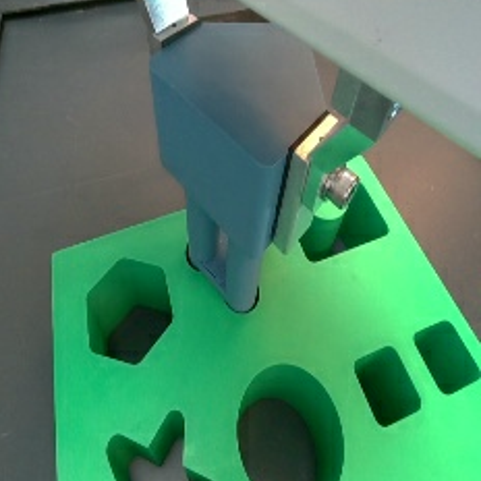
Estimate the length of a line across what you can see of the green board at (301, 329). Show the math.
Real size ≈ 23.8 cm
Endpoints: (54, 329), (469, 329)
Size in pixels = 469 - 54 = 415 px
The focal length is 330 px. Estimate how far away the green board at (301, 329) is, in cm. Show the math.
Depth = focal length · real size / size in pixels = 330 · 23.8 / 415 = 18.9 cm
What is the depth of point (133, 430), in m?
0.16
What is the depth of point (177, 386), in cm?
17.1
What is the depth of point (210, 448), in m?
0.16
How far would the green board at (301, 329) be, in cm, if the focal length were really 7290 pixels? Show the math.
Depth = focal length · real size / size in pixels = 7290 · 23.8 / 415 = 418.1 cm
